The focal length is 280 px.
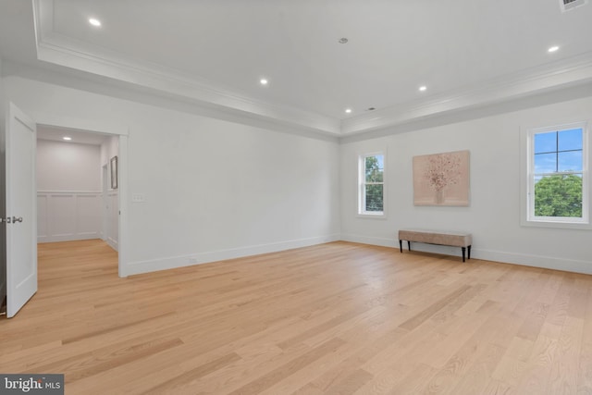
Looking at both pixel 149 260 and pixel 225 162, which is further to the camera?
pixel 225 162

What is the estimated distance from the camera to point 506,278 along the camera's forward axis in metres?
3.87

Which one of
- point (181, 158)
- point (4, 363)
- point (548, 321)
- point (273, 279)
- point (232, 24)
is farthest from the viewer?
point (181, 158)

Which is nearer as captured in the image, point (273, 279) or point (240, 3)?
point (240, 3)

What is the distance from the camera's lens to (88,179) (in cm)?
792

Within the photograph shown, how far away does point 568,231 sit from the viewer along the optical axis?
4.23 m

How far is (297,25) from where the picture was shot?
310cm

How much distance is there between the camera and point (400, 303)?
2969 mm

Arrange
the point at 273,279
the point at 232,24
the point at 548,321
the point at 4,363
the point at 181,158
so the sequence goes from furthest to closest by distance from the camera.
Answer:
the point at 181,158
the point at 273,279
the point at 232,24
the point at 548,321
the point at 4,363

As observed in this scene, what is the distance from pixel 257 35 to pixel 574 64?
14.5 feet

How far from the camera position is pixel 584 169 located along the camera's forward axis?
164 inches

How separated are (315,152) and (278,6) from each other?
13.8ft

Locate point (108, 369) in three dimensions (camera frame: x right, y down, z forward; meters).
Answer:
(-1.23, 1.13, 1.83)

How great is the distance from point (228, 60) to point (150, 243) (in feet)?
9.68

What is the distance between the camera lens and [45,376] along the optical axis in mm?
1765

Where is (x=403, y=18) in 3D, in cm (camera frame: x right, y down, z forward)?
(116, -192, 301)

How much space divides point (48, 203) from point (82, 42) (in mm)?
5826

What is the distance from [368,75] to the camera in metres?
4.41

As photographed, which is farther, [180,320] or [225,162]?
[225,162]

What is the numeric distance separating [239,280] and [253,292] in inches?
21.8

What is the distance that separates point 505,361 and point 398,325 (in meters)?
0.77

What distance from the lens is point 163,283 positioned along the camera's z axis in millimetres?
3697

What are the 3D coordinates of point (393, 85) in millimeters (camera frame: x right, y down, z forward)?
(1680, -1927, 4805)
